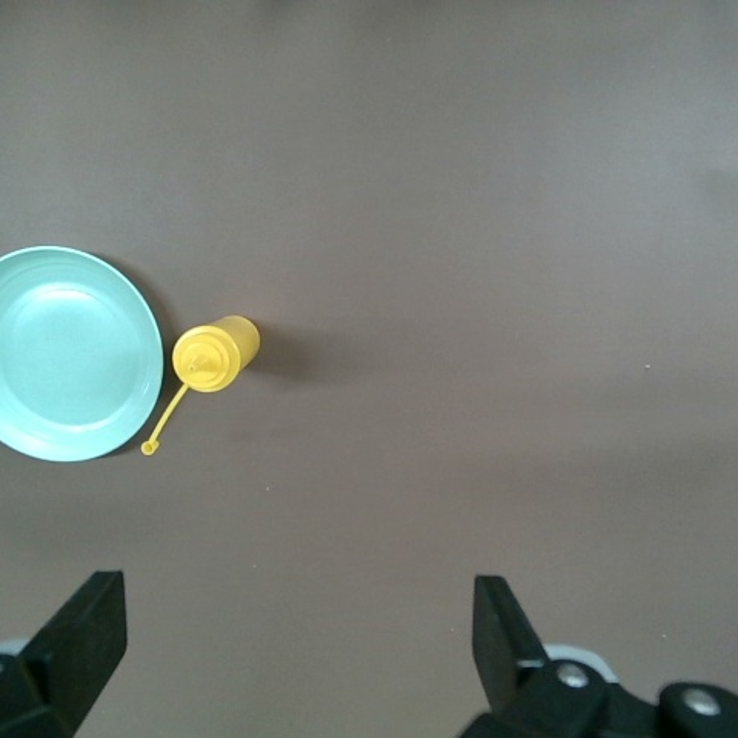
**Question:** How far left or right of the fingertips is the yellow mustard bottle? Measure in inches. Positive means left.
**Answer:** 3.0

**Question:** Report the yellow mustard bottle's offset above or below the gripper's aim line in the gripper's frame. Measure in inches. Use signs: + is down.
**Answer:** -1.7

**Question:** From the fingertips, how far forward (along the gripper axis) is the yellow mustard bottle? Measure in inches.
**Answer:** 10.1

